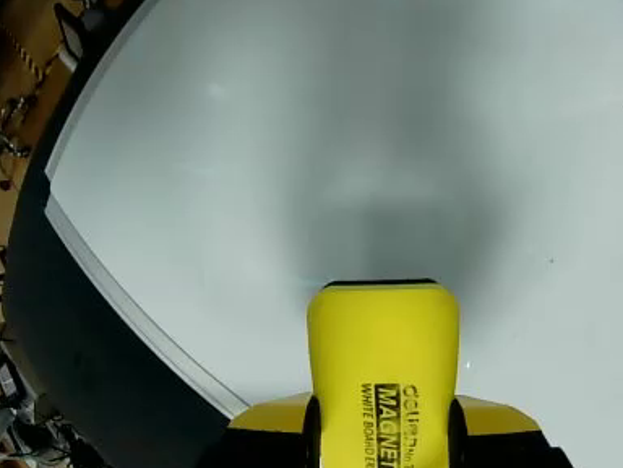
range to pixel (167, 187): 18.0 cm
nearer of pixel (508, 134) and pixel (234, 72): pixel (508, 134)
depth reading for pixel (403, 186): 15.1 cm
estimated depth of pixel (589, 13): 12.1 cm
